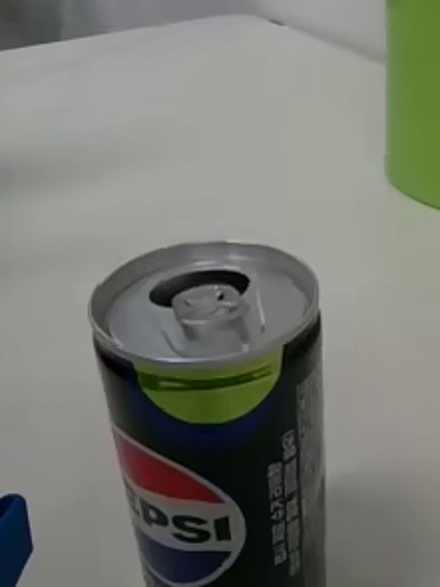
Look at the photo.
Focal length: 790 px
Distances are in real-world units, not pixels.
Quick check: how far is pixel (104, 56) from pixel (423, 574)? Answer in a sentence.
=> The distance of pixel (104, 56) from pixel (423, 574) is about 66cm.
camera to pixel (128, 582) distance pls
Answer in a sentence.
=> Along the camera's viewing axis, pixel (128, 582) is 24cm out.
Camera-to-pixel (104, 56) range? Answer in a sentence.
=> In this image, the depth of pixel (104, 56) is roughly 79cm.
